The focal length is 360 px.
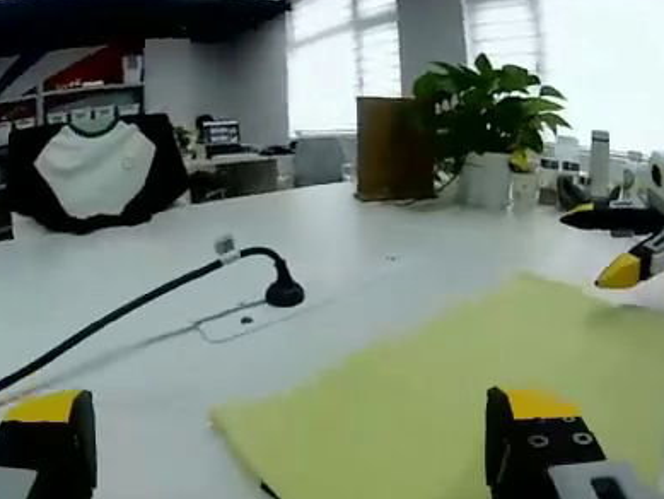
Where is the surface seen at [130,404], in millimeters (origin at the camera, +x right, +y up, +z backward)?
(-126, -102, -188)

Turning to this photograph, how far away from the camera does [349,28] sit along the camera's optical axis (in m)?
3.09

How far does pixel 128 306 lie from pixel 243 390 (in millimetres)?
109

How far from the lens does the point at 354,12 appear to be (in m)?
2.99

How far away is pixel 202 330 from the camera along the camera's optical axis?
0.936 ft

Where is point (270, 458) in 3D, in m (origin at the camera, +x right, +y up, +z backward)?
(-0.029, -0.108, -0.160)

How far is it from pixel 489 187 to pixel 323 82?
324.9cm

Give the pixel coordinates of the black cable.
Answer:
(77, 339)

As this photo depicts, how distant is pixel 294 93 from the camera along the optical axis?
3.96 meters

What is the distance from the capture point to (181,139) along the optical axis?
2.75 meters

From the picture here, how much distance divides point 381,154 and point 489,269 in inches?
19.68

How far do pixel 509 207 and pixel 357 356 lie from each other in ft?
2.31

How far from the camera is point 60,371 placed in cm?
20.4

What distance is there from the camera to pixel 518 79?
0.68 metres

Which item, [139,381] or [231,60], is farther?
[231,60]

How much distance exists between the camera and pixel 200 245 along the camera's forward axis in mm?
520

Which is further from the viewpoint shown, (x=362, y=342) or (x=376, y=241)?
(x=376, y=241)

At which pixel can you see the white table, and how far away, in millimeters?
(163,428), 174 millimeters

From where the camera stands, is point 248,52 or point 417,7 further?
point 248,52
